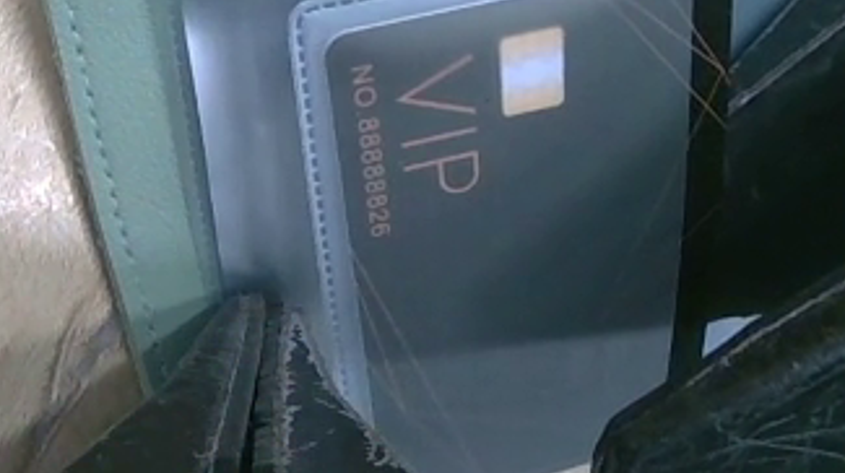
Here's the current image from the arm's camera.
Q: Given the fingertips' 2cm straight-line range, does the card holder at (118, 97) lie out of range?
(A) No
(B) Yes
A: (B)
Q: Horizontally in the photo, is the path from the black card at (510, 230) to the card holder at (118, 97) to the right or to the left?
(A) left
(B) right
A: (A)
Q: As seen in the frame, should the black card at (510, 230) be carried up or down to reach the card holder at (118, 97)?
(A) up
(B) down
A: (A)
